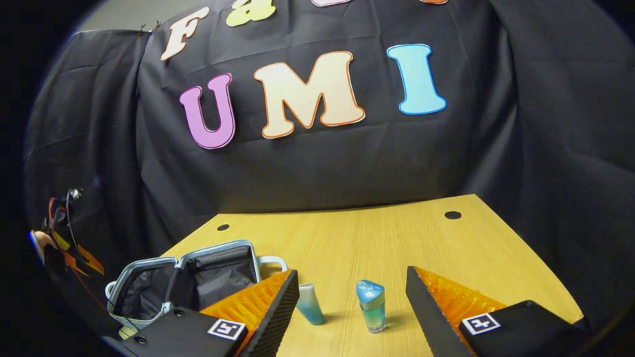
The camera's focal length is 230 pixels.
(1) Say which is nearer to the lens: the spot at column 253, row 307 or the spot at column 325, row 268.
Solution: the spot at column 253, row 307
(2) Say which is more distant from the camera: the spot at column 417, row 207 or the spot at column 305, row 268.
Solution: the spot at column 417, row 207
(3) How far away from the viewer does the spot at column 431, row 183 sit? (Unit: meters) A rough figure will do.
Solution: 0.72 metres
(4) Guess how far the spot at column 467, row 68 is from the lens. (Unit: meters) A rough figure will do.
Solution: 0.56 metres
